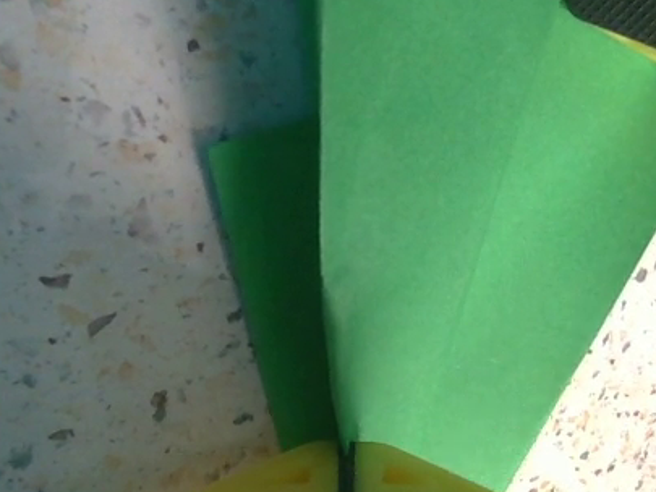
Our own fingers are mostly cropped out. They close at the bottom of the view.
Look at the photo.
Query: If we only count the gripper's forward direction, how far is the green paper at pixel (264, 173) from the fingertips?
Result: 1.1 centimetres
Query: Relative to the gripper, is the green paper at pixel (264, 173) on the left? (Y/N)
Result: Y
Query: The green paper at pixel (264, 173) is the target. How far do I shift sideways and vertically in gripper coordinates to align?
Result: 1.1 centimetres to the left, then 4.4 centimetres up
